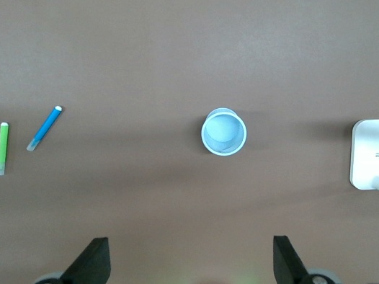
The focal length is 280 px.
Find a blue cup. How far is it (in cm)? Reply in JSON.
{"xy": [223, 131], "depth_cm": 65.2}
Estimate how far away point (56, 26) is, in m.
0.618
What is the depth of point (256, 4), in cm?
60.3
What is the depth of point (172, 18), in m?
0.611
